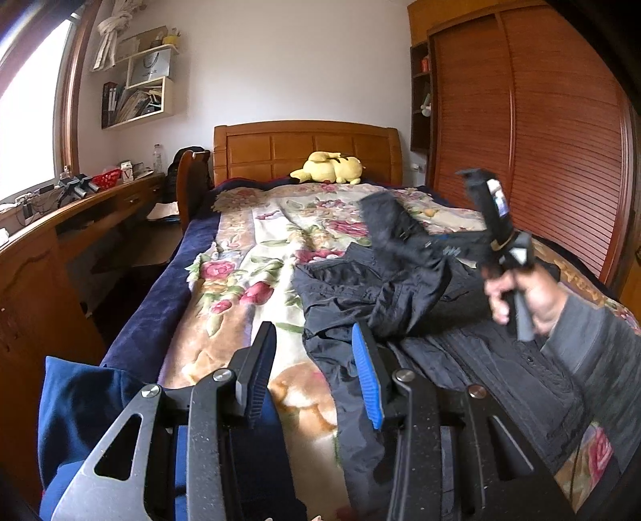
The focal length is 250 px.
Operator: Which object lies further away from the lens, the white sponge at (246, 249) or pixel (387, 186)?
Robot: Can't see any white sponge.
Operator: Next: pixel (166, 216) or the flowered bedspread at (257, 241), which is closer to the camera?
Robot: flowered bedspread at (257, 241)
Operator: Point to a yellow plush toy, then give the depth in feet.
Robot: (329, 168), 4.8ft
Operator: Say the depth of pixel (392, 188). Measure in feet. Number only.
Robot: 5.4
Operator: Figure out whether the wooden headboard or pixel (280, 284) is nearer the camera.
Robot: pixel (280, 284)
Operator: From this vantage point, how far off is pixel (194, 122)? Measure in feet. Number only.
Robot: 4.5
